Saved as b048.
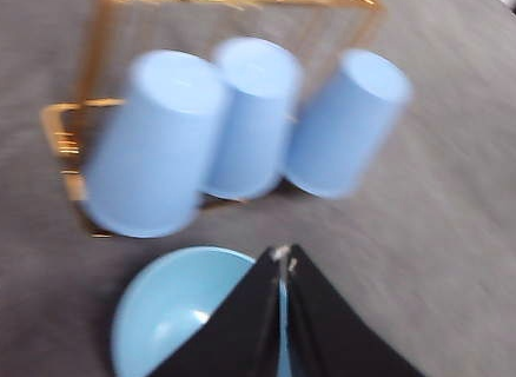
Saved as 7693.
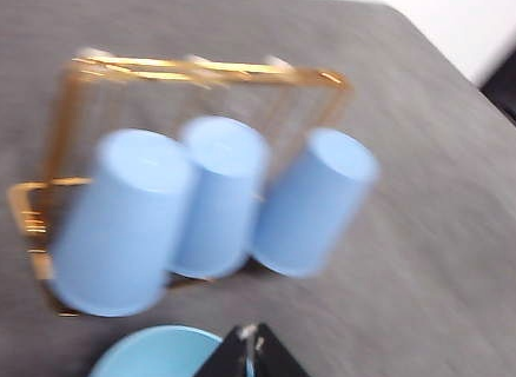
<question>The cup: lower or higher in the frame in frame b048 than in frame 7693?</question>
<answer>Higher.</answer>
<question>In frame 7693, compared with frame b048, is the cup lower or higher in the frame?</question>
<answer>Lower.</answer>
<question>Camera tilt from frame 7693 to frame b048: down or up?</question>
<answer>Down.</answer>
